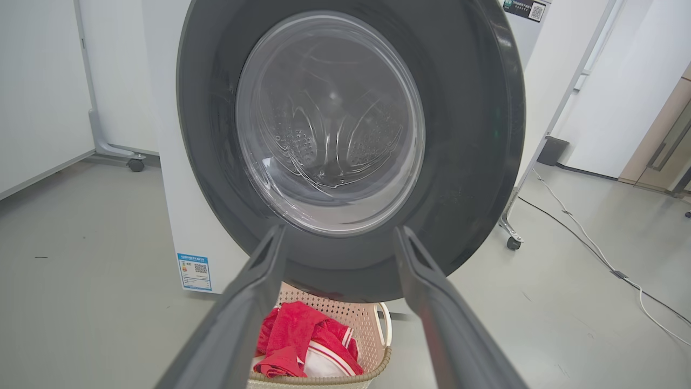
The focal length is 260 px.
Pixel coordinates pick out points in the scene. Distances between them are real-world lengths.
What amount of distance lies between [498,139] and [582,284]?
1.057 metres

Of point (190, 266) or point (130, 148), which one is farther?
point (130, 148)

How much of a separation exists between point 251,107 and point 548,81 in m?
1.119

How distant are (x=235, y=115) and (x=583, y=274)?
1309 millimetres

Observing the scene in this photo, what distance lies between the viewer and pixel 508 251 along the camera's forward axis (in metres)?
1.054

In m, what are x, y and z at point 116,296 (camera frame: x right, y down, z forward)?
(-0.478, 0.186, 0.527)

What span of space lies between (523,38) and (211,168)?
1.761 feet

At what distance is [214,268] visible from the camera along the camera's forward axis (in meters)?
0.605

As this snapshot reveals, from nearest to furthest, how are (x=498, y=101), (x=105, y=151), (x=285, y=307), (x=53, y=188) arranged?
1. (x=498, y=101)
2. (x=285, y=307)
3. (x=53, y=188)
4. (x=105, y=151)

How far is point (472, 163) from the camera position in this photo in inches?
10.75

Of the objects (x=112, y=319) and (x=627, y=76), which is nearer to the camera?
(x=112, y=319)

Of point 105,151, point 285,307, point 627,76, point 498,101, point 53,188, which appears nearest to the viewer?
point 498,101

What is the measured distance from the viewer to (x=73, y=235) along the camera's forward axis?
0.634 meters

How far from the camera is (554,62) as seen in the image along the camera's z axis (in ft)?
3.134

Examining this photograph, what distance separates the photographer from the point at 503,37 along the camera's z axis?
223 mm

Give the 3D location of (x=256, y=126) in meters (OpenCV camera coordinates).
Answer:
(-0.161, -0.143, 0.467)

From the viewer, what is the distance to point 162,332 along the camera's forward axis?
495 mm

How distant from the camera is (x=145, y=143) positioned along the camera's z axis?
1047 millimetres

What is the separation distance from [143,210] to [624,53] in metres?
3.720

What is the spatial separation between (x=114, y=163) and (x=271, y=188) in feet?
3.017

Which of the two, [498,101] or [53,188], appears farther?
[53,188]

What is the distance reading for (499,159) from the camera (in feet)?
0.833

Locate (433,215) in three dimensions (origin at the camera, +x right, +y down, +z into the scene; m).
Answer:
(0.104, 0.011, 0.320)
